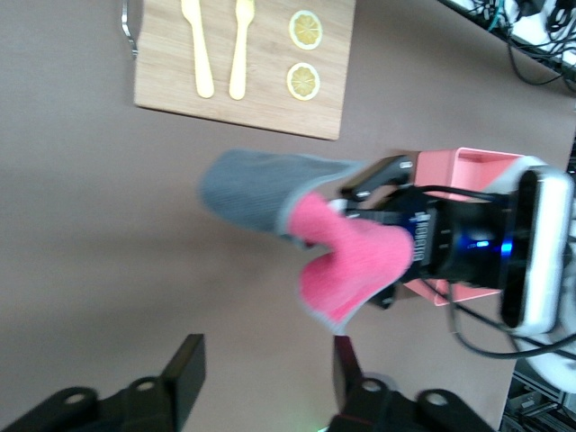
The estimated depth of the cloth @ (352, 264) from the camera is 219 mm.
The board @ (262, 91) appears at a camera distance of 512 mm.
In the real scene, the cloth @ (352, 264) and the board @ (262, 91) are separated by 373 mm, point to point.
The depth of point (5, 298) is 450 mm.
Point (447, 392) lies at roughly 107 mm from the camera.
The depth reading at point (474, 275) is 266 mm.
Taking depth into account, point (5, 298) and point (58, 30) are 343 mm apart.
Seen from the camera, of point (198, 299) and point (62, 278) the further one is point (198, 299).
